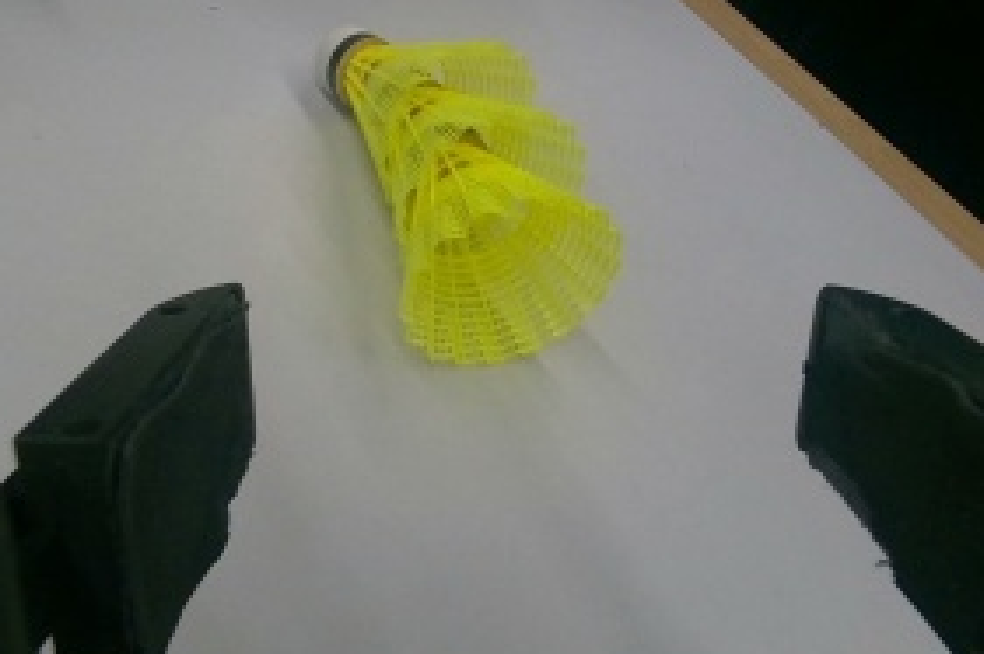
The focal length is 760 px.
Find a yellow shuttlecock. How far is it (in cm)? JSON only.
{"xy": [509, 246], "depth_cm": 23.9}
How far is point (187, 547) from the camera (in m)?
0.076
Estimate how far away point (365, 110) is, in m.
0.251
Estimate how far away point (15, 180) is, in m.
0.213
